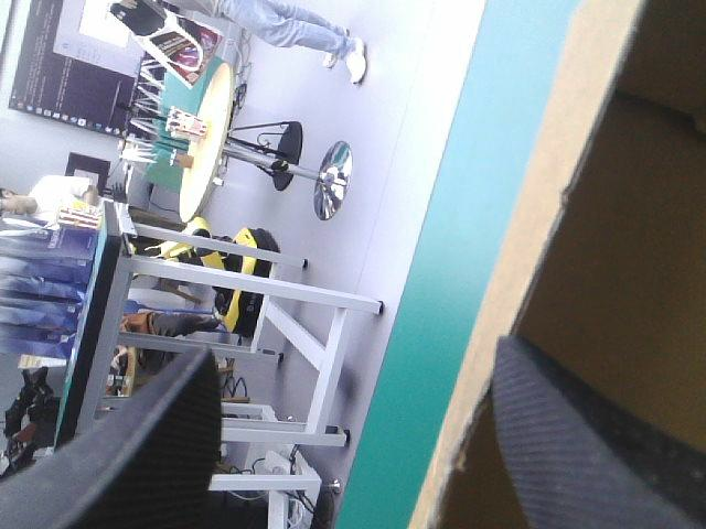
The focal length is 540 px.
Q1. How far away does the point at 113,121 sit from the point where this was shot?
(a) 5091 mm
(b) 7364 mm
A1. a

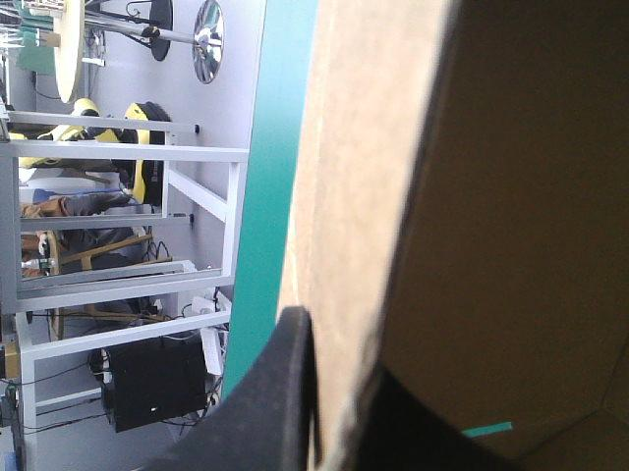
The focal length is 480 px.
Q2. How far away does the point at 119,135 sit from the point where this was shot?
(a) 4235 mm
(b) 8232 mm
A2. a

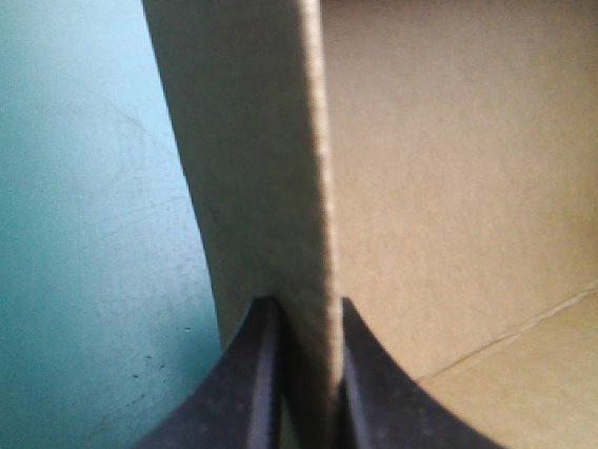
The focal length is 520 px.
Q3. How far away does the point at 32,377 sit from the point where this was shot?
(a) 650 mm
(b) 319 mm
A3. b

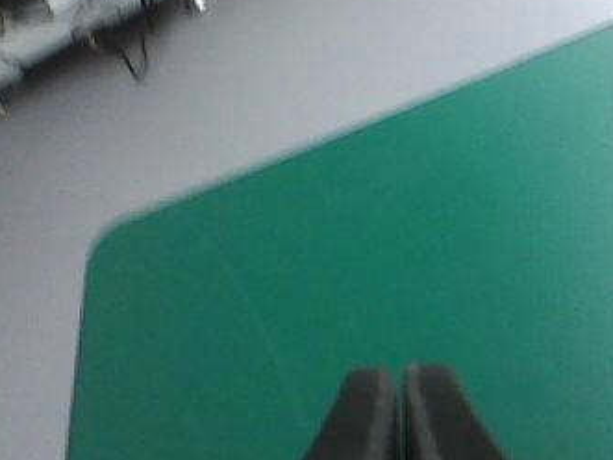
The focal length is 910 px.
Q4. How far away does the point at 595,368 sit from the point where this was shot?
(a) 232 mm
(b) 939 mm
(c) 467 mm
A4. c

